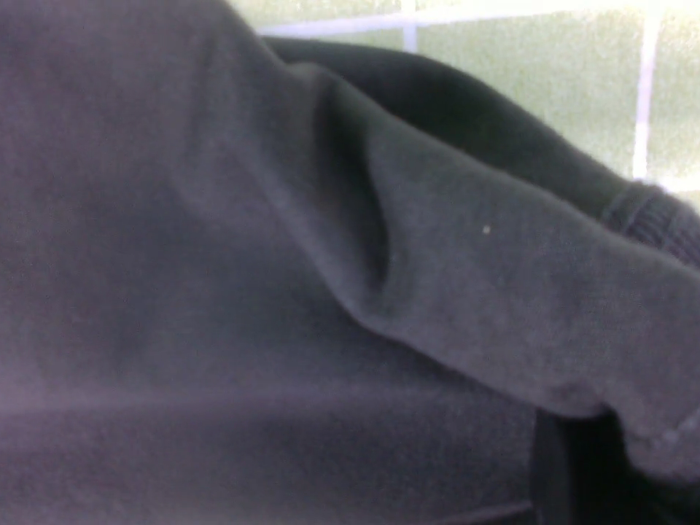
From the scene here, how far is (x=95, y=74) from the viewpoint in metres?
0.139

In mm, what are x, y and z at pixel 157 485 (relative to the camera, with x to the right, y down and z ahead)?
(-46, 54, 159)

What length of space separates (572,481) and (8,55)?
13.2 centimetres

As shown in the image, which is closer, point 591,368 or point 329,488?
point 591,368

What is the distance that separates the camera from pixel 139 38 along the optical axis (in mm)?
136

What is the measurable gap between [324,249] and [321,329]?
0.081 ft

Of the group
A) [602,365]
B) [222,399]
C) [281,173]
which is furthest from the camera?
[222,399]

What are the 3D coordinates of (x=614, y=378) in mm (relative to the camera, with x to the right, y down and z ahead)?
(37, 16, 91)

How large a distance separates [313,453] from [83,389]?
55 mm

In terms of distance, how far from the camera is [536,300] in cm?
10.4

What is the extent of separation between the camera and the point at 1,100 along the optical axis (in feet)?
0.461

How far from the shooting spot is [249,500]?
0.156 meters

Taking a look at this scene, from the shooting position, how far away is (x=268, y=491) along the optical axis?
0.156 m

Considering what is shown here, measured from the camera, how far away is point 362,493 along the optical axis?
153mm

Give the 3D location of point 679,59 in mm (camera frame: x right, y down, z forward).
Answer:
(68, -42, 138)

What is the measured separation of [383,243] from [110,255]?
0.064 meters

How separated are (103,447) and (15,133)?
75 mm

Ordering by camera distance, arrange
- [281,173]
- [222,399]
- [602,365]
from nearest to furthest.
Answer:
[602,365] → [281,173] → [222,399]

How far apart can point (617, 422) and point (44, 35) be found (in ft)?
0.423

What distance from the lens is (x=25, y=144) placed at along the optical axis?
5.63 inches

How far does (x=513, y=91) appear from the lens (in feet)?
0.464

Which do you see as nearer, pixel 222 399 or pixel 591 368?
pixel 591 368

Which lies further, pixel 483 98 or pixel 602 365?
pixel 483 98
